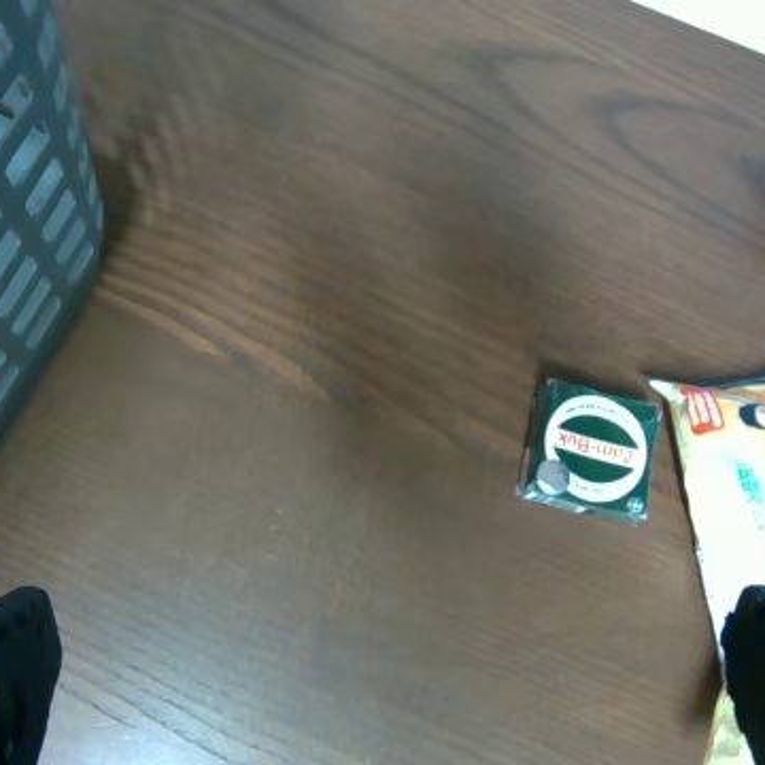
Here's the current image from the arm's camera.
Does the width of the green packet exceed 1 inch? Yep
